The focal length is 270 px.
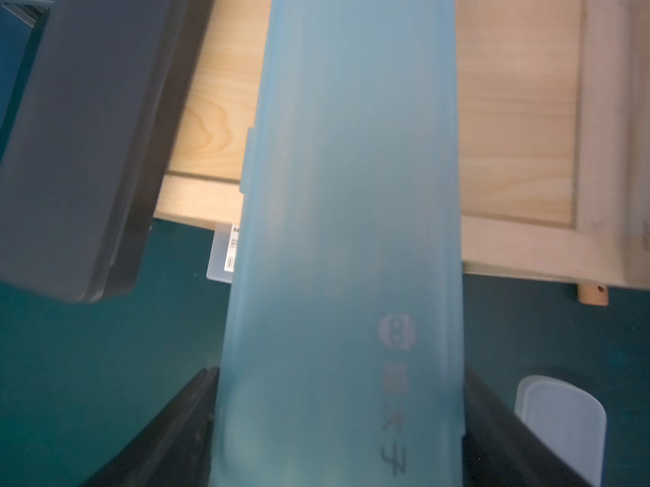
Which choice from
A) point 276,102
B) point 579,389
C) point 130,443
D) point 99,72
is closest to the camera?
point 130,443

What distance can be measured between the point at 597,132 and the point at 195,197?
0.658 ft

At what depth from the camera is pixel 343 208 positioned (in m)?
0.094

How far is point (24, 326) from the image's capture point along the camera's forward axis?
1.279 feet

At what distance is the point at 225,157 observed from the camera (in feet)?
0.466

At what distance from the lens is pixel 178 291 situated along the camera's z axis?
368 mm

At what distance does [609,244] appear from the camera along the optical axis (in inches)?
4.88

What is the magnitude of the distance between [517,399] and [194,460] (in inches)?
13.99

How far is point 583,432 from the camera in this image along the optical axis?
0.292 meters

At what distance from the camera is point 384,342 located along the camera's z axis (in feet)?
0.271

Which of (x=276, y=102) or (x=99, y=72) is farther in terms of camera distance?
(x=99, y=72)

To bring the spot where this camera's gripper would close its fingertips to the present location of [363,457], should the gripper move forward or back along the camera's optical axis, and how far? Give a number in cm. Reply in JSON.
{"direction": "back", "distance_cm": 1.8}

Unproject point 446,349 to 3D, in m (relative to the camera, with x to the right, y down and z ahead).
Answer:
(0.036, 0.029, 0.083)

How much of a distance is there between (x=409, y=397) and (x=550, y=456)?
3.2cm

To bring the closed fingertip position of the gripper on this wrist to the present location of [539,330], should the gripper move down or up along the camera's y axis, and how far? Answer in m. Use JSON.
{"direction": "down", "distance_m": 0.044}

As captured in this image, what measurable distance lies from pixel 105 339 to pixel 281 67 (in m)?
0.433

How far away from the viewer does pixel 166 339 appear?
1.193 feet

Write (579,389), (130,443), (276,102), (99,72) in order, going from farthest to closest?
1. (579,389)
2. (99,72)
3. (276,102)
4. (130,443)

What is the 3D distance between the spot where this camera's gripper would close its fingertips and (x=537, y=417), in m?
0.327

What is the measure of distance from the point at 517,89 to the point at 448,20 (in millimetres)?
63

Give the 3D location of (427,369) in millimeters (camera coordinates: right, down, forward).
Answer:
(30, 34, 81)

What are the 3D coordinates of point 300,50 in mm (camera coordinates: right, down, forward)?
(-10, -72, 106)

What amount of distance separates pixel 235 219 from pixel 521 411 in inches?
13.95

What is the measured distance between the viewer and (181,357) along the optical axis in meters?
0.359

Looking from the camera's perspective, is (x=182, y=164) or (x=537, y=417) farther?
(x=537, y=417)

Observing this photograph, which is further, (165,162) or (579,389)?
(579,389)

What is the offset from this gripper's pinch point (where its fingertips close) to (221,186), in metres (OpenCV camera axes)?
(-0.054, -0.075, 0.044)
